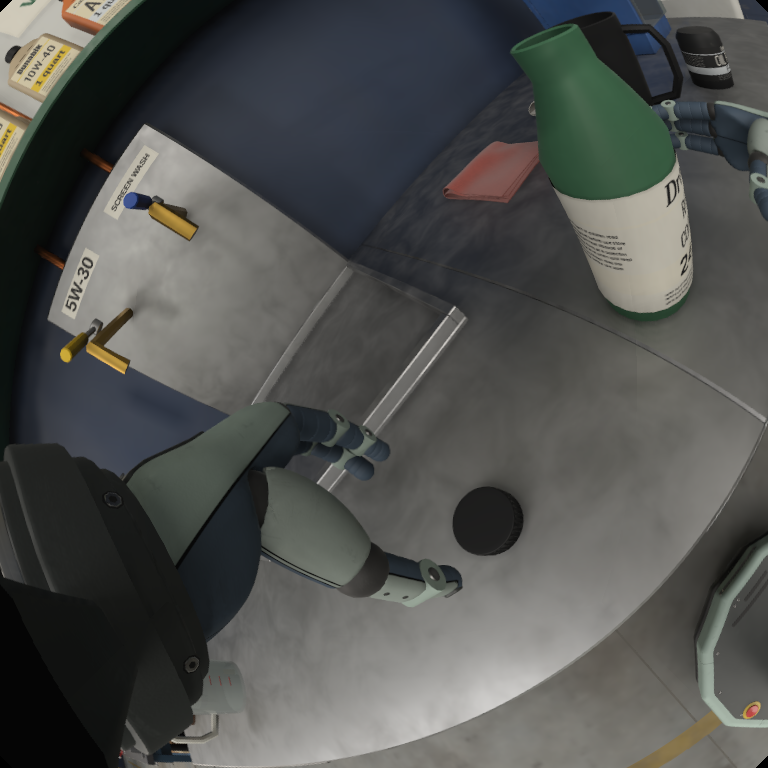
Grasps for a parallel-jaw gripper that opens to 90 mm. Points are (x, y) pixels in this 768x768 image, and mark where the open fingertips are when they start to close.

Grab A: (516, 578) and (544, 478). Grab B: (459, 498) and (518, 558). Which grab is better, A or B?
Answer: B

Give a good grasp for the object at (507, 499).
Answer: [[478, 568], [501, 475]]

